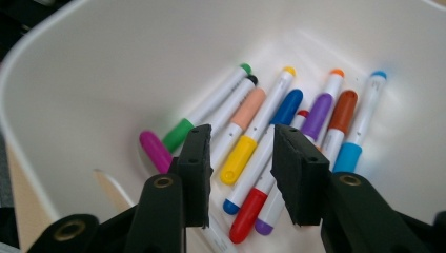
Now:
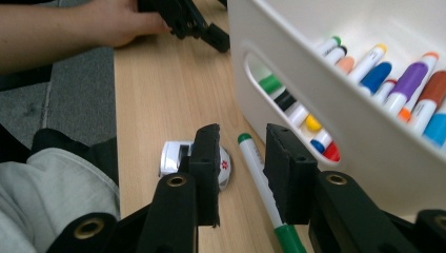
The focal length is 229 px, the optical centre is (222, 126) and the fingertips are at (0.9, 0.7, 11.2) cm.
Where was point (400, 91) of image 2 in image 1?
[309, 128]
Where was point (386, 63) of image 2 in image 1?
[296, 90]
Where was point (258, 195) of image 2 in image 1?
out of view
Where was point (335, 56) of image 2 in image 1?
[243, 90]
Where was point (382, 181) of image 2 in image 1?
out of view
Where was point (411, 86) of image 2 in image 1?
[317, 121]
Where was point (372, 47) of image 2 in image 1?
[281, 72]
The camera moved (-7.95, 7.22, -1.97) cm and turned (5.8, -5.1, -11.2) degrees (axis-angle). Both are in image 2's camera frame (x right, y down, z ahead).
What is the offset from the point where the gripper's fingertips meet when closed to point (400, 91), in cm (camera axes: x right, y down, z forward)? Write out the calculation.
Same point in image 1: (309, 128)
Lens distortion: small
Corrected for the turn = (309, 128) rotated by (-5.8, 5.1, 11.2) degrees = (330, 171)
Parallax in y = 171 − 91 = 80 px
Pixels from centre = 171 − 126 = 45 px
Depth = (focal length × move down − pixels from centre × move ahead) ÷ parallax = (229 × 7.22 − 45 × (-1.97)) ÷ 80 = (1653.38 − (-88.65)) ÷ 80 = 1742.03 ÷ 80 = 21.8 cm
Right of the camera ≈ 17.1 cm
Down from the camera ≈ -3.4 cm
From the fingertips = (right, down, depth) − fingertips = (17.1, -3.4, 21.8) − (0.9, 0.7, 11.2) = (16.2, -4.1, 10.6) cm
Is that point where the fingertips would close? no
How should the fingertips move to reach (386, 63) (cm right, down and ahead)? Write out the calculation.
Same point in image 1: (296, 90)
Lens distortion: small
Corrected for the turn = (296, 90) rotated by (-5.8, 5.1, 11.2) degrees = (322, 130)
Parallax in y = 130 − 63 = 67 px
Pixels from centre = 130 − 126 = 4 px
Depth = (focal length × move down − pixels from centre × move ahead) ÷ parallax = (229 × 7.22 − 4 × (-1.97)) ÷ 67 = (1653.38 − (-7.88)) ÷ 67 = 1661.26 ÷ 67 = 24.8 cm
Right of the camera ≈ 17.9 cm
Down from the camera ≈ -6.9 cm
From the fingertips = (right, down, depth) − fingertips = (17.9, -6.9, 24.8) − (0.9, 0.7, 11.2) = (17.0, -7.6, 13.6) cm
Is that point where the fingertips would close? no
